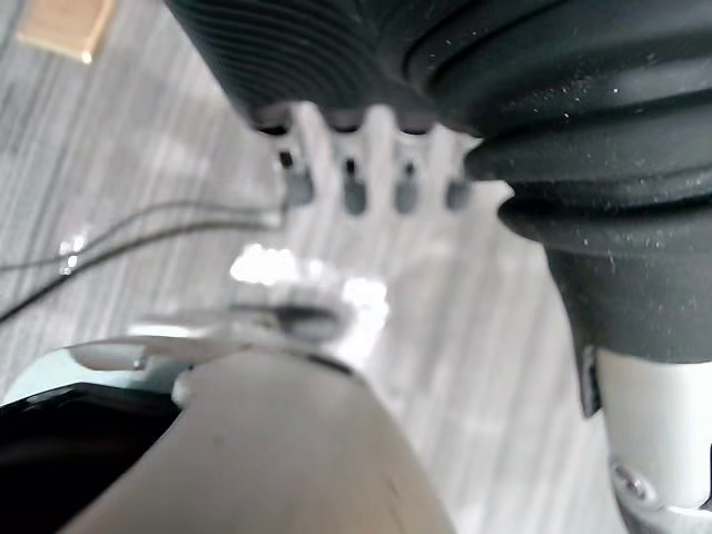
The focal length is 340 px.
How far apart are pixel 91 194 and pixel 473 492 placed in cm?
79.6

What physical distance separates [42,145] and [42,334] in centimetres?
28.6

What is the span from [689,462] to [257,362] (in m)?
0.114

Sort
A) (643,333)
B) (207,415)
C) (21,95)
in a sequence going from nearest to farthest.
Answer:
(643,333) < (207,415) < (21,95)

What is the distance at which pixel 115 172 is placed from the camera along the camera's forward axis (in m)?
0.514

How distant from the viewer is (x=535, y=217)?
6.7 centimetres

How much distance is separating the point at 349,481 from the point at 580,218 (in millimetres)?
80

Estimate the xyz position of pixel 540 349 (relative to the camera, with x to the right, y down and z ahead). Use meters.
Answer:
(0.311, 0.130, 0.604)

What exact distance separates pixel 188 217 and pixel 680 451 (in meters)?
0.588

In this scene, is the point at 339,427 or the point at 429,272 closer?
the point at 339,427

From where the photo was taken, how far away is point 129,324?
1.700 feet

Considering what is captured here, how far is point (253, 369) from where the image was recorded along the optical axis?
0.361 ft

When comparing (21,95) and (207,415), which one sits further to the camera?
(21,95)

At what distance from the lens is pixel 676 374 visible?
6.5 cm

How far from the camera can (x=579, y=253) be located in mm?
64

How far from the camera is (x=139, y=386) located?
0.509 feet

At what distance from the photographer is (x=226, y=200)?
53.2cm

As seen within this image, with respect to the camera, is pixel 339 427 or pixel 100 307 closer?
pixel 339 427

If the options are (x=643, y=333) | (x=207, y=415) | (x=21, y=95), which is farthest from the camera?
(x=21, y=95)

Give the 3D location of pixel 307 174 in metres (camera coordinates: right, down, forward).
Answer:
(-0.026, -0.046, 0.148)

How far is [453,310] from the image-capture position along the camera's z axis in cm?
58.0

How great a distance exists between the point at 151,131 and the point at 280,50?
576mm

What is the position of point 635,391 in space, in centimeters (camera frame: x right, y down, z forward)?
(5.8, 2.5, 7.3)
